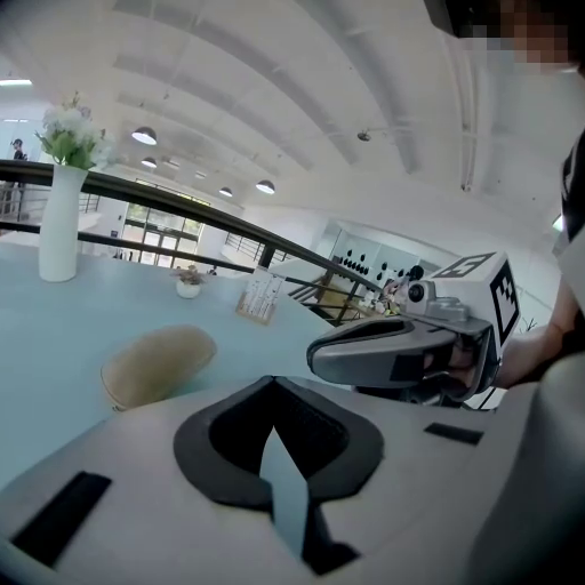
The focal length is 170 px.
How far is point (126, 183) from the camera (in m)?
0.44
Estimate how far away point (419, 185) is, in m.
2.62
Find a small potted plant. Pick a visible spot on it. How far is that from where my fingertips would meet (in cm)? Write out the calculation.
Where the fingertips would meet: at (284, 370), depth ≈ 11.0 cm
Small potted plant: at (189, 283), depth ≈ 39.9 cm
Forward = object depth − fingertip depth = 39.9 − 11.0 = 28.9 cm
Right of the fingertips ≈ -21.5 cm
Down from the fingertips ≈ -7.3 cm
Straight-line distance = √(forward² + right² + down²) = √(28.9² + (-21.5)² + (-7.3)²) = 36.8 cm
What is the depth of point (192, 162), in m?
4.69
